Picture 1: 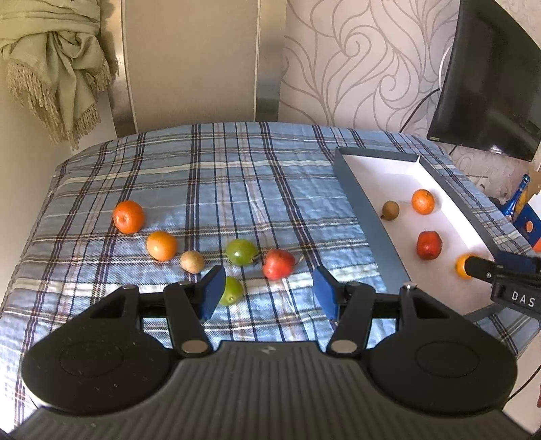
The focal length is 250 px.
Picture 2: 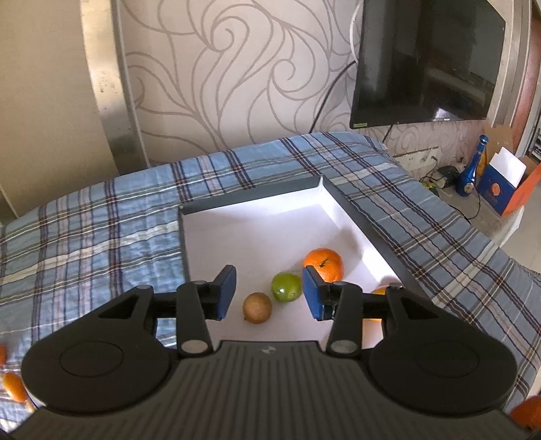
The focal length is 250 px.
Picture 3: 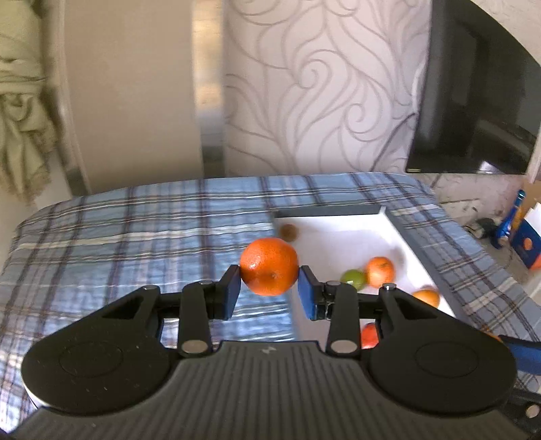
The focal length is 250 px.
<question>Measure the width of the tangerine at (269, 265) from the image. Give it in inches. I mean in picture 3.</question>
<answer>1.3</answer>
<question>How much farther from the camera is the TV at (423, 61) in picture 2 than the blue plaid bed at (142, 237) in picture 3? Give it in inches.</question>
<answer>5.8</answer>
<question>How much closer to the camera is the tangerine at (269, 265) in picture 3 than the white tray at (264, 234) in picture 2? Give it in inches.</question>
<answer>5.3</answer>
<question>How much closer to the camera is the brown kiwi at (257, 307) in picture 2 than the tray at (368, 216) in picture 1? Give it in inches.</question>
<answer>3.4</answer>
